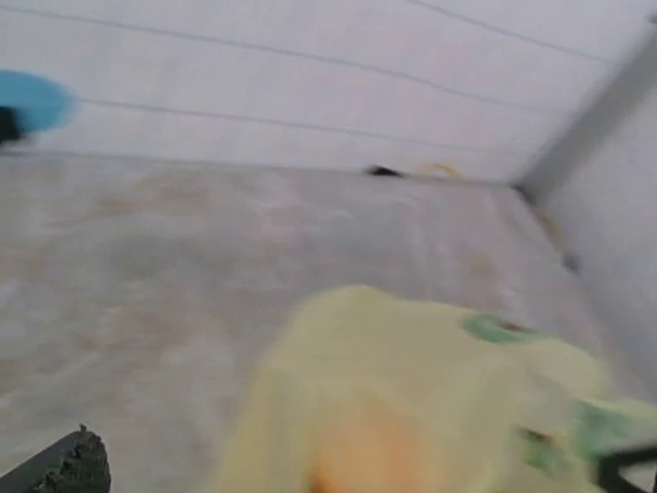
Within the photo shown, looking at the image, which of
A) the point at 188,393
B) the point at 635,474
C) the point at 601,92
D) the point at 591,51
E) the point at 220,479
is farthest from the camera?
the point at 601,92

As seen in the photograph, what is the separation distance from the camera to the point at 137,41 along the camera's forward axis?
0.512 meters

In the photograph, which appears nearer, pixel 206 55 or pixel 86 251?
pixel 86 251

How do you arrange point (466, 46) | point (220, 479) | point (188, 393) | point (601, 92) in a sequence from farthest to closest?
point (601, 92) > point (466, 46) > point (188, 393) > point (220, 479)

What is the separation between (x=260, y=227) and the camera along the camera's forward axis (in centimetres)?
59.9

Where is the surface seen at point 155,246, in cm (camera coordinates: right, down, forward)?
(-13.0, 0.0, 53.1)

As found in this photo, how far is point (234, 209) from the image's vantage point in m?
0.597

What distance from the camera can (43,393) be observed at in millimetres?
421

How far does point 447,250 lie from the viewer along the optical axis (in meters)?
0.706

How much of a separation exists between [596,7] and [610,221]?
27.0 centimetres

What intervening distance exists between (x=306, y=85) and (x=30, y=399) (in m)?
0.343

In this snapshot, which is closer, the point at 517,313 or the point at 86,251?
the point at 86,251

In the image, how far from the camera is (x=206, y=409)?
464 millimetres

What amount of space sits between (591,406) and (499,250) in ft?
1.404

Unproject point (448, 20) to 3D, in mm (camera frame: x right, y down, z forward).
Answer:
(110, -206, 613)

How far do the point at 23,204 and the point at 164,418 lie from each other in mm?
187

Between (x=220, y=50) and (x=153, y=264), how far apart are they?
17.6 centimetres

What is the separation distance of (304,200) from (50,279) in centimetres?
25.1

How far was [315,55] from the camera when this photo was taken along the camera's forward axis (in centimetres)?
59.0

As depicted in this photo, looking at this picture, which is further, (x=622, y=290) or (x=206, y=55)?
(x=622, y=290)

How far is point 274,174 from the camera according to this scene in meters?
0.655

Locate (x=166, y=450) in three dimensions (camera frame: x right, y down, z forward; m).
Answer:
(-0.099, 0.125, 0.434)

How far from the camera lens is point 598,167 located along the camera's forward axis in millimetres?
836
